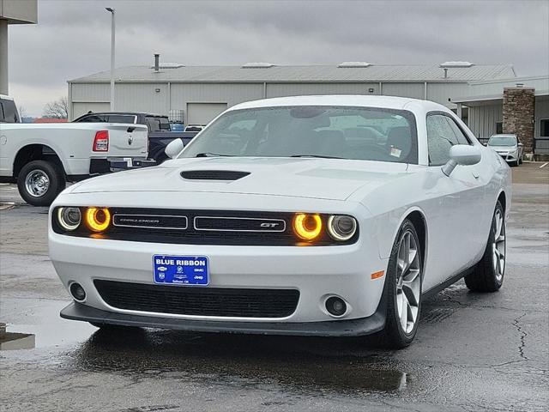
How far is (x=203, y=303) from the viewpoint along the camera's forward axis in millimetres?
4973

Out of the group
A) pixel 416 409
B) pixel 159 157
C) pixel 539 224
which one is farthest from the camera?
pixel 159 157

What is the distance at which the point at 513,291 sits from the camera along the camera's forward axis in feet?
25.3

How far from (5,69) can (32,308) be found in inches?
1082

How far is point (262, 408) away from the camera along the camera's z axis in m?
4.25

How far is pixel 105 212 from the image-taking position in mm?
5172

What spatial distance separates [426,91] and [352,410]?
5411cm

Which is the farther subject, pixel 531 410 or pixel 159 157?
pixel 159 157

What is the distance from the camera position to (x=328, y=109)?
658 cm

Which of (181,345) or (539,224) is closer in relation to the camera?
(181,345)

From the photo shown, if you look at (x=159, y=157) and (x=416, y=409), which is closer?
(x=416, y=409)

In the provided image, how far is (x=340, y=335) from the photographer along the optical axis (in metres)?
4.88

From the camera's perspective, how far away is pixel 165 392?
177 inches

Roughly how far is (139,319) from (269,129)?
1958mm

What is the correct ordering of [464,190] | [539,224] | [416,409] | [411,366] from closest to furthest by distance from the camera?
[416,409] < [411,366] < [464,190] < [539,224]

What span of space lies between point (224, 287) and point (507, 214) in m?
3.98

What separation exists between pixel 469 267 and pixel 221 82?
52938 millimetres

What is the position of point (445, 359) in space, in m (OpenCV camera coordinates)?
(0.93, 0.83, 5.28)

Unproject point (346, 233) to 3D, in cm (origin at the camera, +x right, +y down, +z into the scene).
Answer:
(36, 13, 485)

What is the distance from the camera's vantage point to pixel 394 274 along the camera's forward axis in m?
5.16

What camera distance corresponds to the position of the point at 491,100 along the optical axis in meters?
51.3

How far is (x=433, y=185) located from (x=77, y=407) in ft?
8.76

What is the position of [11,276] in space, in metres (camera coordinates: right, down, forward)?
(-2.27, 0.61, 8.39)
